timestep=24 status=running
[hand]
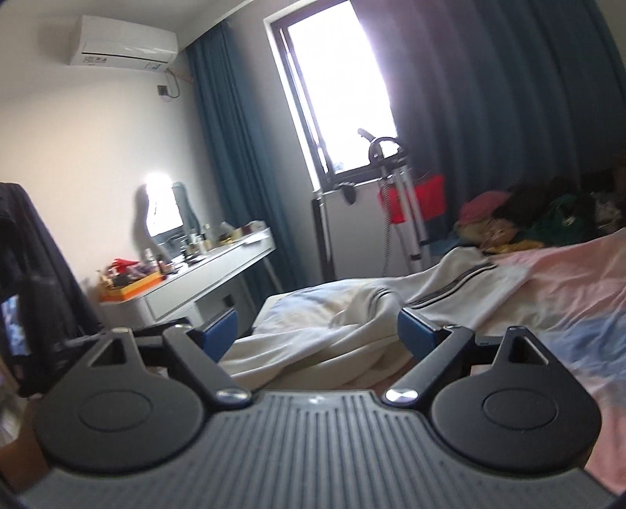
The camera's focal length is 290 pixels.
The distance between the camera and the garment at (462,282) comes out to 0.60 m.
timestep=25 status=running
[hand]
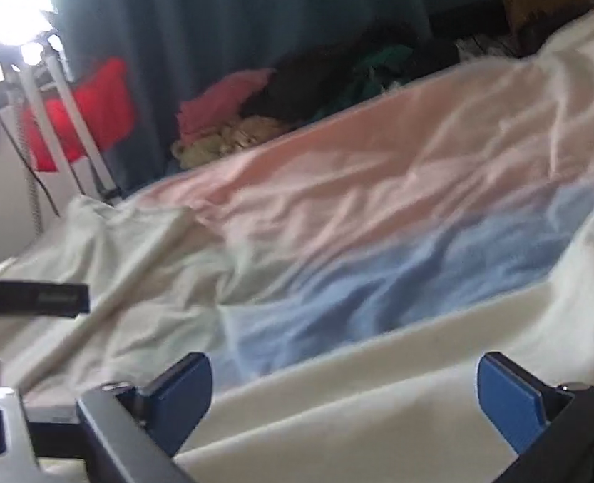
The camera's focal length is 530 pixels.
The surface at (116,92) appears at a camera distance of 1.24 m.
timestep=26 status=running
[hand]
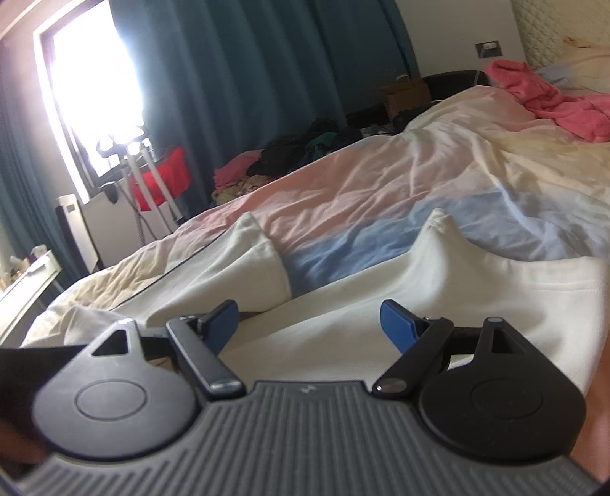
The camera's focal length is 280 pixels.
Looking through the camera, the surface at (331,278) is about 0.32 m away.
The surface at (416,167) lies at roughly 0.48 m from the camera.
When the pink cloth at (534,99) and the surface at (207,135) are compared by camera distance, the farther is the surface at (207,135).
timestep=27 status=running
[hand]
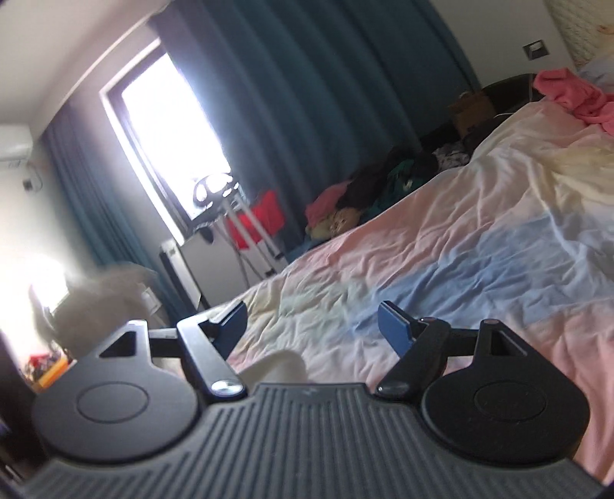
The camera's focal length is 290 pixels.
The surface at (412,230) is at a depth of 0.59 m.
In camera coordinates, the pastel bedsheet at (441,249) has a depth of 0.48 m.
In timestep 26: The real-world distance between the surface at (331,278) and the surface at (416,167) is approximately 0.29 m.
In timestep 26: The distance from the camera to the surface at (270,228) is 0.47 m.
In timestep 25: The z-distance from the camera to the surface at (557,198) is 0.38 m.
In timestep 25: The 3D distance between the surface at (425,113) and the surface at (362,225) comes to 0.19 m.
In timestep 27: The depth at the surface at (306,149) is 1.74 m.
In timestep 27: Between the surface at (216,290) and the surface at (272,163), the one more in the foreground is the surface at (272,163).
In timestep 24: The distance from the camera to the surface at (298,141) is 2.09 m.
